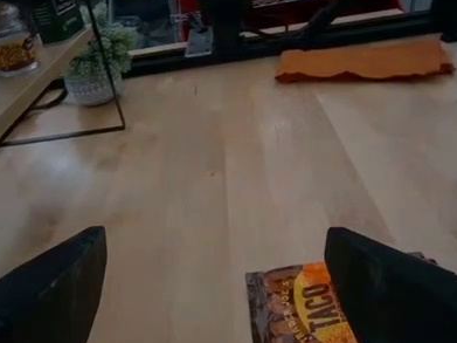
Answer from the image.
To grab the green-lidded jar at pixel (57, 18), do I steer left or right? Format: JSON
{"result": "left"}
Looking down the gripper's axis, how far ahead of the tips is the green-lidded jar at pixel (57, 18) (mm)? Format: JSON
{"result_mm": 331}
